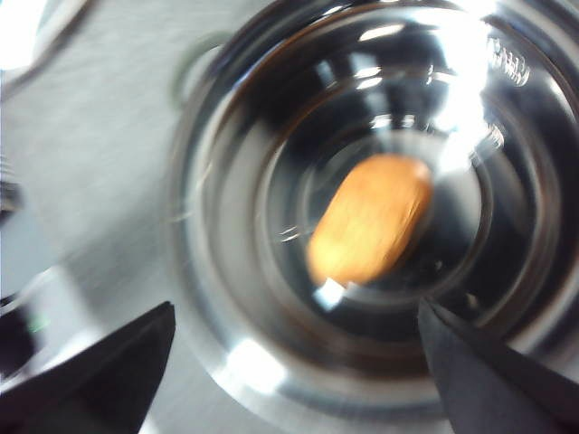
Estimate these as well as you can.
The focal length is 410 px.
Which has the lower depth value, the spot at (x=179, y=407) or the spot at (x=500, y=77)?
The spot at (x=500, y=77)

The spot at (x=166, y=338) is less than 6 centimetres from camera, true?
Nope

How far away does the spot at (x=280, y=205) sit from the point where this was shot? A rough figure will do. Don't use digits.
Thirty-two centimetres

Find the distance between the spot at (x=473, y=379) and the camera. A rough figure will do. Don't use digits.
Nine centimetres

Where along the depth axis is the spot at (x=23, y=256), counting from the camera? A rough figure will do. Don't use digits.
Forty-five centimetres

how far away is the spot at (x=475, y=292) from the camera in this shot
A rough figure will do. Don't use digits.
Twenty-six centimetres

